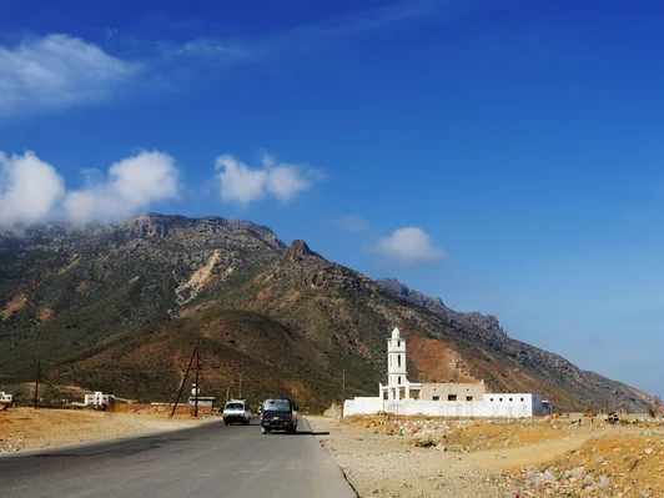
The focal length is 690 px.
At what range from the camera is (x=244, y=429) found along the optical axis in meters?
46.1

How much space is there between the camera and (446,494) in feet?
54.2

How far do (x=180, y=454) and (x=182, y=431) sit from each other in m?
20.5

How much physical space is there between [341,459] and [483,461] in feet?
16.6

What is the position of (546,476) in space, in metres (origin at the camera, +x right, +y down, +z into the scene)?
(6.03, 6.40, 19.41)

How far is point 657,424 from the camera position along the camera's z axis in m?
41.9

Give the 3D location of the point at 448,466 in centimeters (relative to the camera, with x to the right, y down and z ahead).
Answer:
(391, 729, 2314)

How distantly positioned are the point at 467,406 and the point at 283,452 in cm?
4066

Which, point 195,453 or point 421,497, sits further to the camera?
point 195,453

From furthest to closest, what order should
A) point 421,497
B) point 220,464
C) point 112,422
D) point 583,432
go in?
point 112,422
point 583,432
point 220,464
point 421,497

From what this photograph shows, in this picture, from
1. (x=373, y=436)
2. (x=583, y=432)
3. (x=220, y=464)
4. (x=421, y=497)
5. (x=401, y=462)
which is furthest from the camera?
(x=373, y=436)

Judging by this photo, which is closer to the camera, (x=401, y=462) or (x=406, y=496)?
(x=406, y=496)

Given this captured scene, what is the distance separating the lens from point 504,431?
31.5 meters

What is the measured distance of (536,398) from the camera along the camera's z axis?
69.5 m

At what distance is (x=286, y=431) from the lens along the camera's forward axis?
42289 mm

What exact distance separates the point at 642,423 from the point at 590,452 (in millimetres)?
27458

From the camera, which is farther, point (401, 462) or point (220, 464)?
point (401, 462)

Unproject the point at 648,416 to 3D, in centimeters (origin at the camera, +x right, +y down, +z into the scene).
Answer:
(2811, 1487, 6124)

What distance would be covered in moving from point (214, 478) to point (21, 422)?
94.0ft

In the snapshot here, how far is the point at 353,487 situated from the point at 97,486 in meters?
5.99

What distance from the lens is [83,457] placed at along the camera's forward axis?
22419mm

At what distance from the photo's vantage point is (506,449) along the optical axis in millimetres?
27021

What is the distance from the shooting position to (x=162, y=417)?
66.4 m
